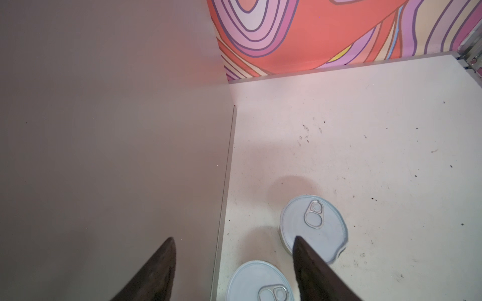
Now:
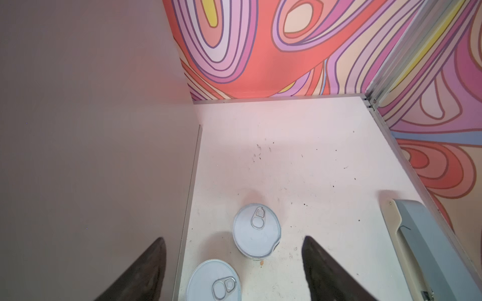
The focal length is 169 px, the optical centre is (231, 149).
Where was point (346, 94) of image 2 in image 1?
[426, 54]
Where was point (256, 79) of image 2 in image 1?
[299, 47]
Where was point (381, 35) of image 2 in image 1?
out of view
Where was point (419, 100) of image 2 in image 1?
out of view
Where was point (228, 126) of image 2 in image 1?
[266, 106]
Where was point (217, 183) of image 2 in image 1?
[256, 170]
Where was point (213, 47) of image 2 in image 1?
[248, 11]
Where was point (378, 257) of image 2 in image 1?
out of view
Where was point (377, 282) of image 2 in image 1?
out of view
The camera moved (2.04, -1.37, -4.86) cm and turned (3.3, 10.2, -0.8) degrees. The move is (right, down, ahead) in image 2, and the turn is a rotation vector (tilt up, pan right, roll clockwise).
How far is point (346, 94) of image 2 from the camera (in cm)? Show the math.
Same point in image 1: (426, 54)
Lens distortion: small, but non-square pixels can throw off triangulation
Estimated depth ≈ 51.3 cm
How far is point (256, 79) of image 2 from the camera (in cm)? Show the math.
Same point in image 1: (299, 47)
Lens distortion: small, but non-square pixels can throw off triangulation
Estimated depth ≈ 49.5 cm
